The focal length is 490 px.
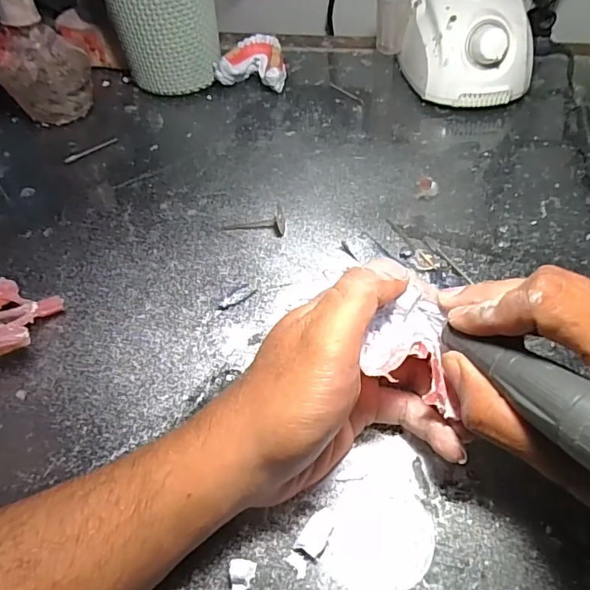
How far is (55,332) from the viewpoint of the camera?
0.31m

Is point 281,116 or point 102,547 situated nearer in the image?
point 102,547

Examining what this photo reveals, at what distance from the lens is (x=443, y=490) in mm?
237

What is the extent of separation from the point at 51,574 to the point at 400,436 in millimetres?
163

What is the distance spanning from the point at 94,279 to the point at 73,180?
0.389 ft

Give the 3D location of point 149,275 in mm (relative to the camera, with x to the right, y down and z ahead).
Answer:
(-97, -13, 337)

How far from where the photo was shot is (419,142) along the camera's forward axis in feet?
1.40

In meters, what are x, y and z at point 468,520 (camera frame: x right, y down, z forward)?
(0.082, 0.107, 0.227)

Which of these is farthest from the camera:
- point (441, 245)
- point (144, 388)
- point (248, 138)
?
point (248, 138)

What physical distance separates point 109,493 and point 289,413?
0.234 ft

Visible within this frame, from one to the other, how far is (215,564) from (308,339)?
0.12m

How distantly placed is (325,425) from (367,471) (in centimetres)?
6.8

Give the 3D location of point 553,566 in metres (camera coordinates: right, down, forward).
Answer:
(0.117, 0.123, 0.214)

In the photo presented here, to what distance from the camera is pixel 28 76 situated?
16.52 inches

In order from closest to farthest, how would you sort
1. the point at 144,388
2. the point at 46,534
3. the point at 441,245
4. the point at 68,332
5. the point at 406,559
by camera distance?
the point at 46,534 → the point at 406,559 → the point at 144,388 → the point at 68,332 → the point at 441,245

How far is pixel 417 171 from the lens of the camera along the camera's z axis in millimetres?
400

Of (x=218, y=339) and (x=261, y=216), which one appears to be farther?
(x=261, y=216)

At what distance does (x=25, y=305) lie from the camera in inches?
12.17

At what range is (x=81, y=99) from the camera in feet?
1.51

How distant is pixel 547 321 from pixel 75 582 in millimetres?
188

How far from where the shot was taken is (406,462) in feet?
0.81

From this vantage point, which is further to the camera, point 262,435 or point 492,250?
point 492,250

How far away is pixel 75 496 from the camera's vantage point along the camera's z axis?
185 millimetres
